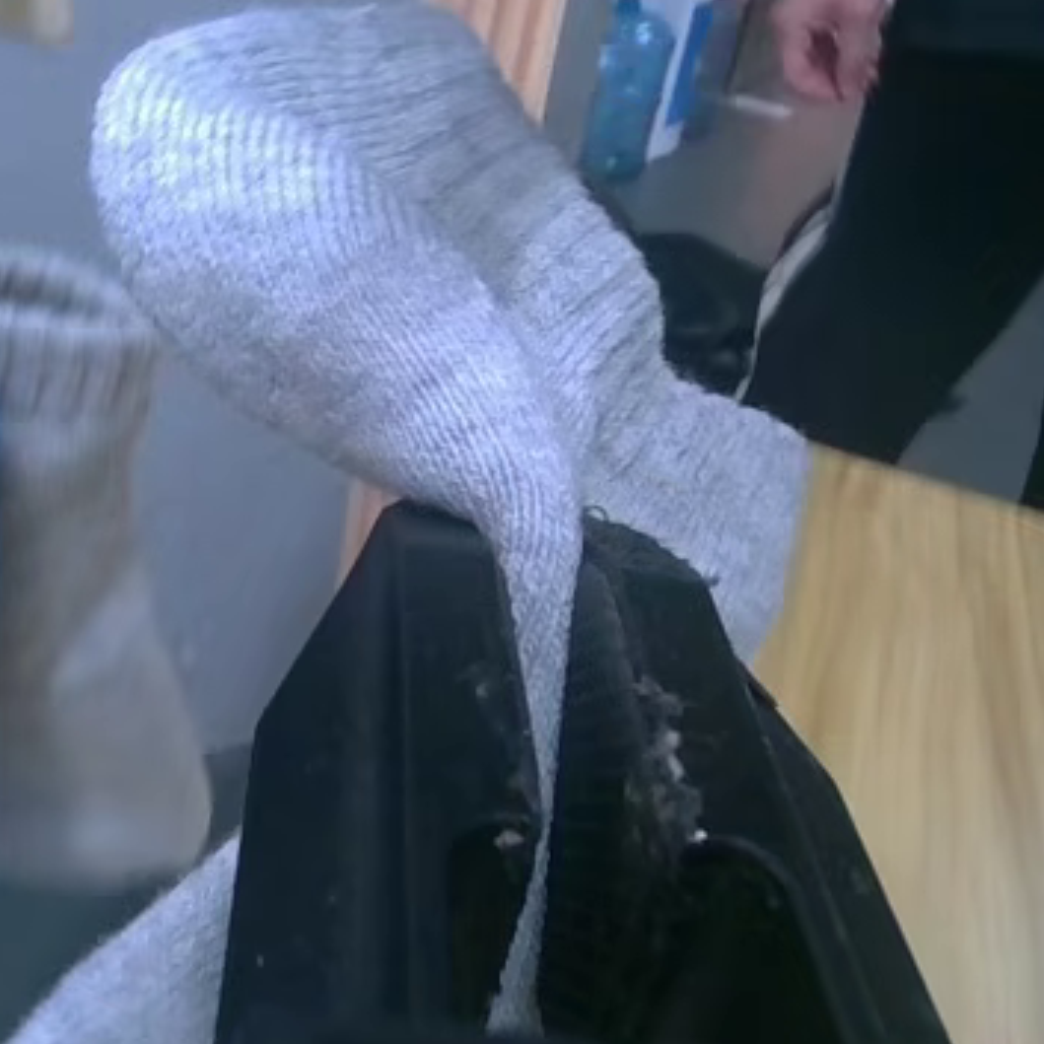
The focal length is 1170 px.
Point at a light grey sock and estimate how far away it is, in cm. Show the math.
Pixel: (394, 87)
Endpoints: (298, 11), (789, 553)
Apparent size = √((789 - 298)² + (553 - 11)²) = 731 px
Actual size ≈ 7.8 cm
Depth = focal length × actual size / apparent size = 1170 × 7.8 / 731 = 12.5 cm
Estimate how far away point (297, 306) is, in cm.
8.9
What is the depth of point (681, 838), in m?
0.062
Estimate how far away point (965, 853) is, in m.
0.335
